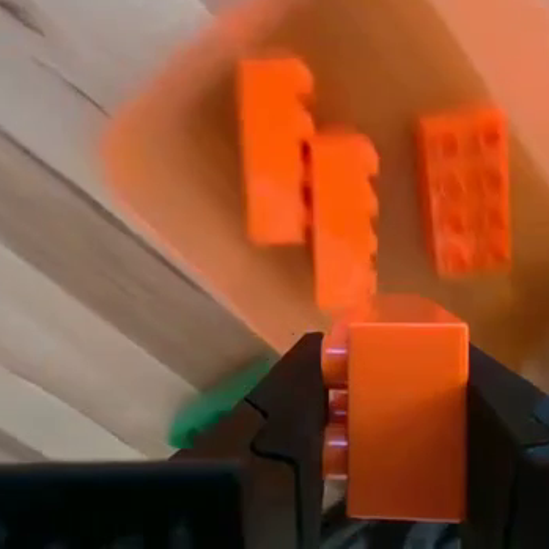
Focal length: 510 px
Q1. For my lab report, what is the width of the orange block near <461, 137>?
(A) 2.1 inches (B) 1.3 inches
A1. (B)

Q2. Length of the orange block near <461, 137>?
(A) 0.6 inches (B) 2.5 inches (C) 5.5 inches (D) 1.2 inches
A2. (B)

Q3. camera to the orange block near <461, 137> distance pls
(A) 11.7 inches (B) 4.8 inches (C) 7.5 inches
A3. (C)

